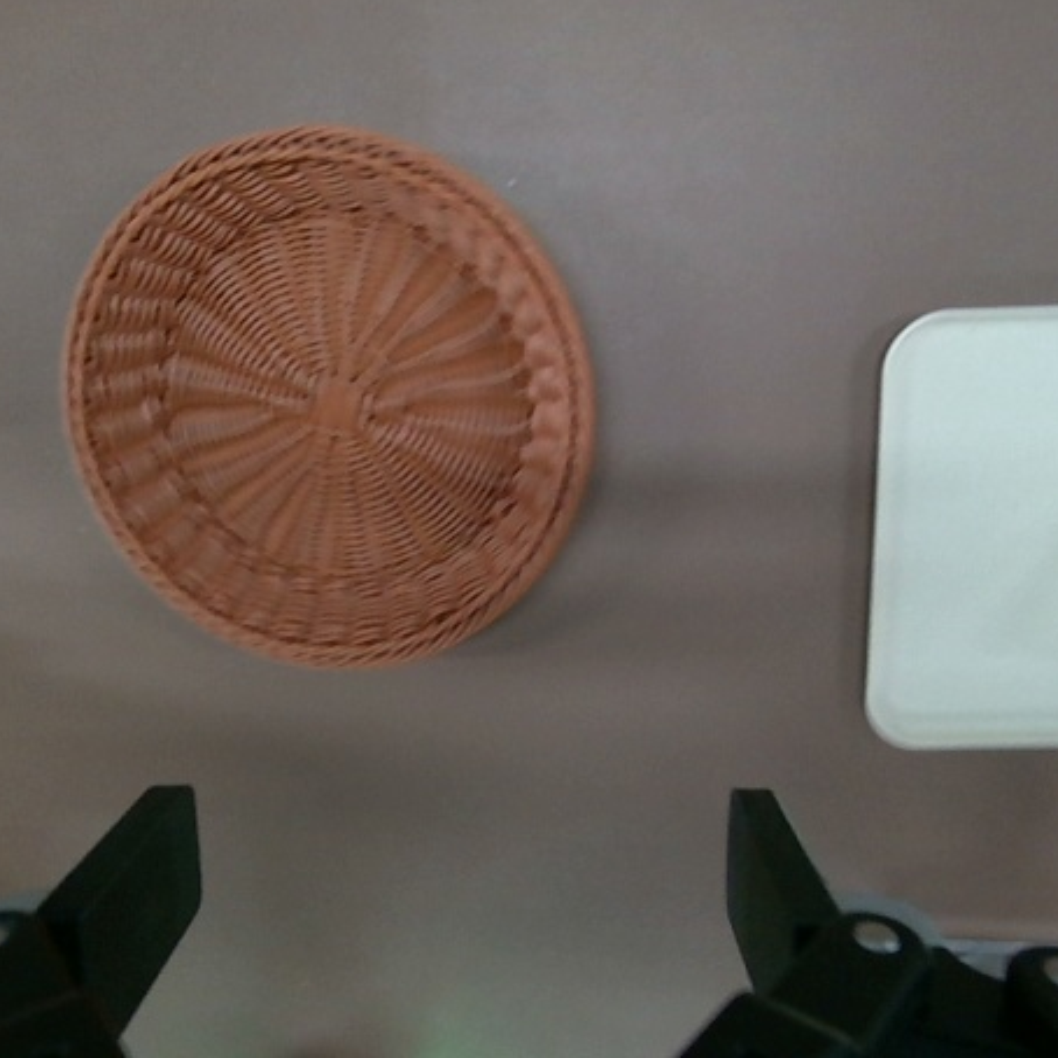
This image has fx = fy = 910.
| 3D dist the basket at x=329, y=395 to the tray at x=998, y=544 | 0.41m |
| width of the basket at x=329, y=395 | 0.29m |
